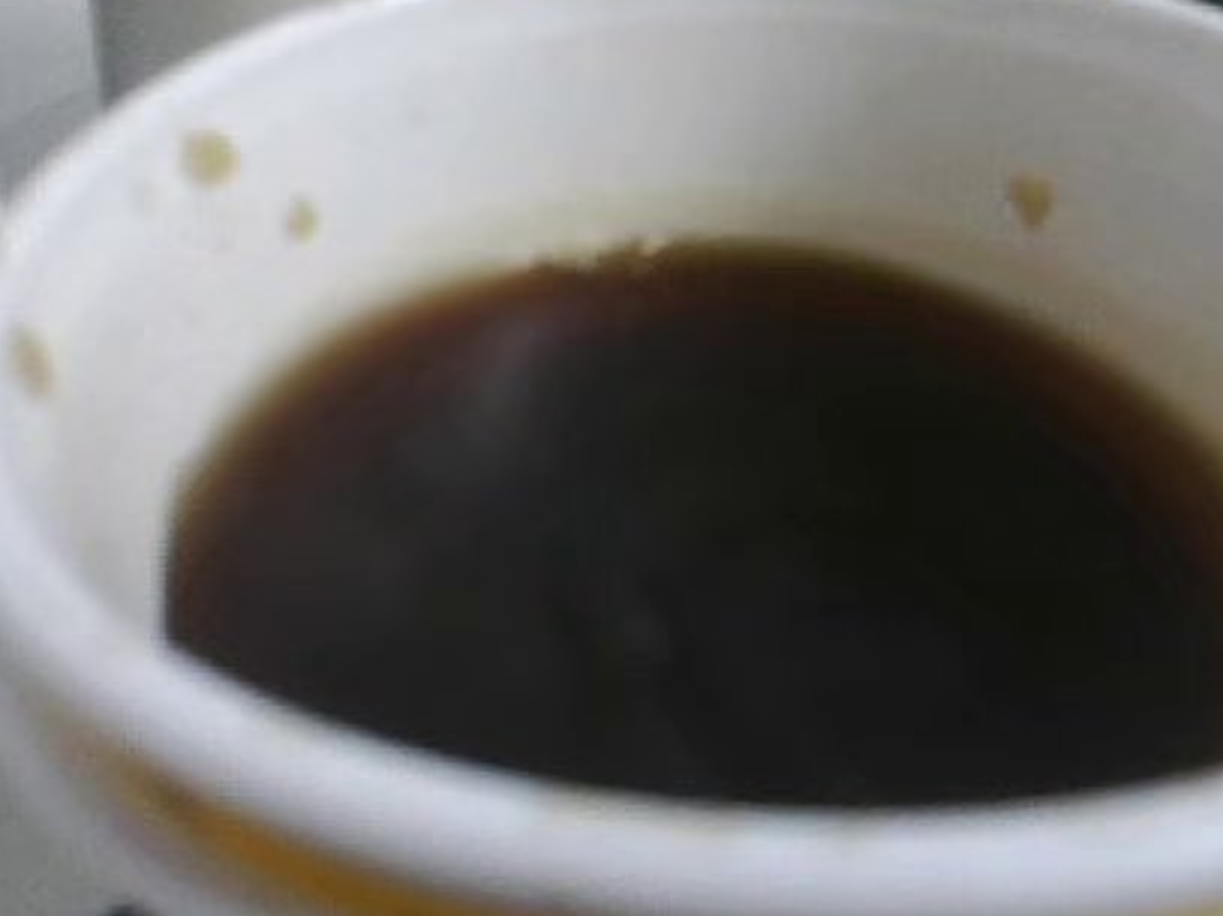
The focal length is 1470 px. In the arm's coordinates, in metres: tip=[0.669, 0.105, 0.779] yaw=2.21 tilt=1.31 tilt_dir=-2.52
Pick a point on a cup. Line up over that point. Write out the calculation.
Cup: pixel (1164, 181)
Spot straight below the gripper: (754, 778)
Gap right in the image ≈ 0.021 m
Gap up in the image ≈ 0.007 m
Image right, in the arm's axes = (cos(yaw), sin(yaw)) = (cos(2.21), sin(2.21)) = (-0.597, 0.803)
Image up, in the arm's axes = (-sin(yaw), cos(yaw)) = (-0.803, -0.597)
Move = gap right · image right + gap up · image up = 0.021 · (-0.597, 0.803) + 0.007 · (-0.803, -0.597) = (-0.018, 0.013) m
Goal = tip + move = (0.669, 0.105) + (-0.018, 0.013) = (0.651, 0.118) m
Length of the move = √((-0.018)² + 0.013²) = 0.022 m
Lined up to begin with (within 0.02 m)? 0.022 ≥ 0.02, so no
